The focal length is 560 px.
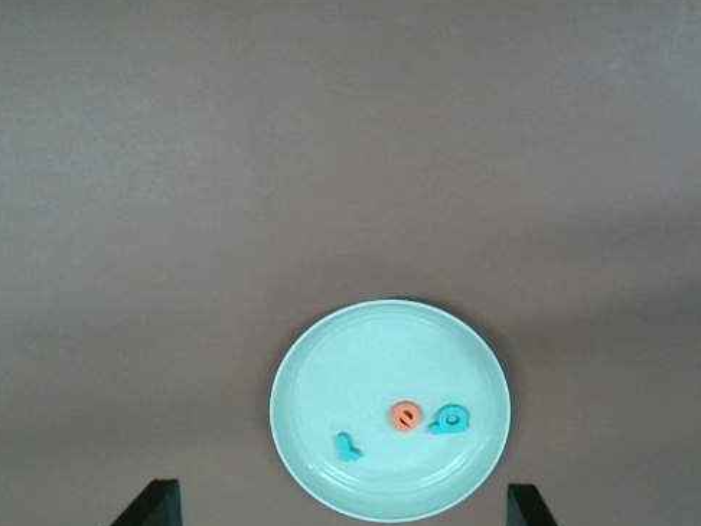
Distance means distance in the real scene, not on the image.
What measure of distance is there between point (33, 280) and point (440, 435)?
0.368m

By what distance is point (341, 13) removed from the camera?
426mm

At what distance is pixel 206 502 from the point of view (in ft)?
1.657

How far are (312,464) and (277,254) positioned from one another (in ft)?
0.607

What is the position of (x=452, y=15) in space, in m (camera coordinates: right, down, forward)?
(0.076, -0.184, 0.420)

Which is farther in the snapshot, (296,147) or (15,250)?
(15,250)

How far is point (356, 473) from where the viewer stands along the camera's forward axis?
0.481 metres

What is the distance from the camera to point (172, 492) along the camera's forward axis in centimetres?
14.5

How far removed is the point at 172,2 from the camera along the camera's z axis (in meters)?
0.435

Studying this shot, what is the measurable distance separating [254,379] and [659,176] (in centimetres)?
37.0

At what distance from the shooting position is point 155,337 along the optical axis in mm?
481

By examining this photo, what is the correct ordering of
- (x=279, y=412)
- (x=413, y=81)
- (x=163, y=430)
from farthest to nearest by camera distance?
(x=163, y=430) > (x=279, y=412) > (x=413, y=81)

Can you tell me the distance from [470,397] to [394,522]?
14.2 centimetres

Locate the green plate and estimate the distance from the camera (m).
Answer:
[354,371], 0.467 m

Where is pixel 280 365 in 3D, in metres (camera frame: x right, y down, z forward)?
(-0.056, 0.083, 0.450)

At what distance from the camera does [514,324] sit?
17.89 inches

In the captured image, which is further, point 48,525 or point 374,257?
point 48,525

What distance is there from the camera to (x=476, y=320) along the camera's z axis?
0.457m
